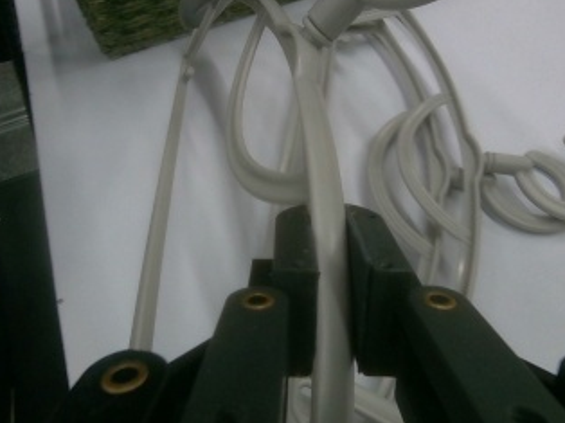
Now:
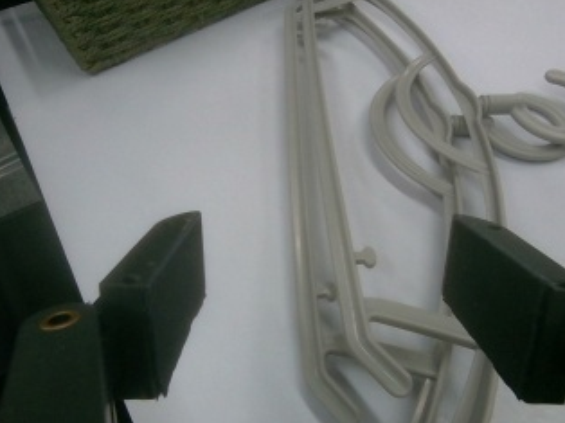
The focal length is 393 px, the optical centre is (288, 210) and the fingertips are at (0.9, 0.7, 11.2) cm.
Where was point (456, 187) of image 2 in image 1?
[436, 249]
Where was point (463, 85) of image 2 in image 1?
[471, 137]
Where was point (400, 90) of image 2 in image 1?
[405, 131]
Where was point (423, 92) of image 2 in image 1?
[431, 134]
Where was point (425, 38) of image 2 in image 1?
[446, 75]
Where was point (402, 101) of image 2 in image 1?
[402, 144]
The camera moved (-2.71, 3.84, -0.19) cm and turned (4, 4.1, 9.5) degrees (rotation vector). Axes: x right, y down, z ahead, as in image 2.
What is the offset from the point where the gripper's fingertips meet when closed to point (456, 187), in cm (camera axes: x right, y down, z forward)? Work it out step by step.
Match in image 1: (436, 249)
Lens distortion: small
With the camera's turn undone = (436, 249) rotated by (-4, -4.1, -9.5) degrees = (412, 253)
Parallax in y = 253 - 187 = 66 px
Pixels from centre = 253 - 210 = 43 px
Depth = (focal length * move down - pixels from centre * move ahead) / parallax = (393 * 3.84 - 43 * (-0.19)) / 66 = (1509.12 - (-8.17)) / 66 = 1517.29 / 66 = 23.0 cm
Right of the camera = (x - centre x) * depth / focal length = (456 - 288) * 23.0 / 393 = 9.8 cm
Down from the camera = (y - centre y) * depth / focal length = (187 - 210) * 23.0 / 393 = -1.3 cm
Offset = (right, down, depth) - fingertips = (9.8, -1.3, 23.0) - (0.9, 0.7, 11.2) = (8.9, -2.0, 11.8) cm
Would closing now pinch that exact spot? no
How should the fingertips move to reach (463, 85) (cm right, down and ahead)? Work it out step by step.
Match in image 1: (471, 137)
Lens distortion: small
With the camera's turn undone = (471, 137) rotated by (-4, -4.1, -9.5) degrees = (424, 141)
Parallax in y = 141 - 85 = 56 px
Pixels from centre = 141 - 210 = -69 px
Depth = (focal length * move down - pixels from centre * move ahead) / parallax = (393 * 3.84 - (-69) * (-0.19)) / 56 = (1509.12 - 13.11) / 56 = 1496.01 / 56 = 26.7 cm
Right of the camera = (x - centre x) * depth / focal length = (463 - 288) * 26.7 / 393 = 11.9 cm
Down from the camera = (y - centre y) * depth / focal length = (85 - 210) * 26.7 / 393 = -8.5 cm
Offset = (right, down, depth) - fingertips = (11.9, -8.5, 26.7) - (0.9, 0.7, 11.2) = (11.0, -9.2, 15.5) cm
Would closing now pinch that exact spot? no
